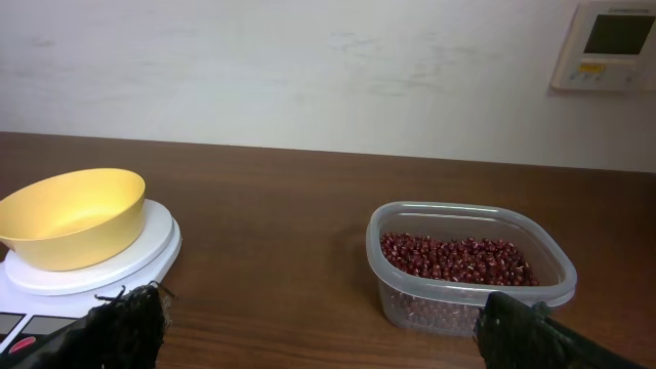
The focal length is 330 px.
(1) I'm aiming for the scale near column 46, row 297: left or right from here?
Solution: Left.
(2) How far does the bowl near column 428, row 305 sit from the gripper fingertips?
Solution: Approximately 0.19 metres.
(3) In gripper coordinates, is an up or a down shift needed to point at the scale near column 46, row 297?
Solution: Down.
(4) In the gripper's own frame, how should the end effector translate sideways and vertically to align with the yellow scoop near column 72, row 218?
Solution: 0.26 metres to the left / 0.10 metres down.
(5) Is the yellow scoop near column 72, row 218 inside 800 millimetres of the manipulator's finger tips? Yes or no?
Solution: Yes.
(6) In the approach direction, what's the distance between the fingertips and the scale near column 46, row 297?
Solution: Approximately 0.14 metres.
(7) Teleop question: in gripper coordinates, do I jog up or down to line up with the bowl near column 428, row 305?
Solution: Down.
